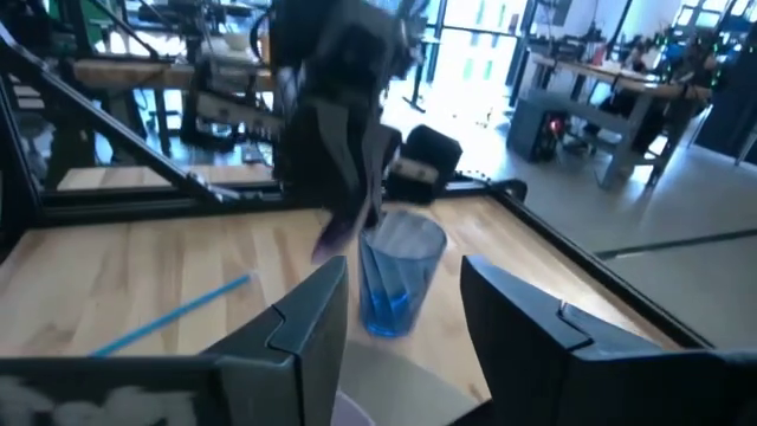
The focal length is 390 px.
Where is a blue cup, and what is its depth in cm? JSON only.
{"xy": [393, 270], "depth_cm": 35.9}
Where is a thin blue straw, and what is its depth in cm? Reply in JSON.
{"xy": [148, 329], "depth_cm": 38.0}
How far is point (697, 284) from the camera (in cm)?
208.4
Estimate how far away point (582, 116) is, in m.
3.182
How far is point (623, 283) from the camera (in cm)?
51.9
